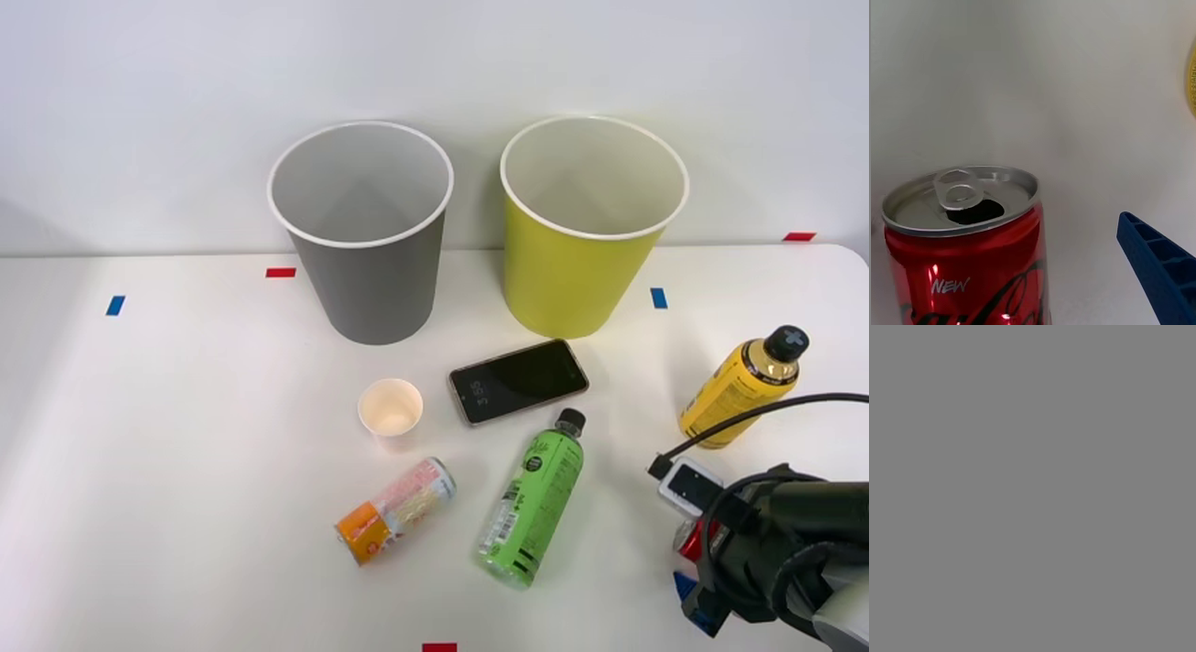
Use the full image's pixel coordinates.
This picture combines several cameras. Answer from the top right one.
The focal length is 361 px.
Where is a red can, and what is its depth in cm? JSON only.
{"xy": [975, 287], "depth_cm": 9.6}
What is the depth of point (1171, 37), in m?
0.16
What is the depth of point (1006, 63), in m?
0.14
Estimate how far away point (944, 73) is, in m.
0.14
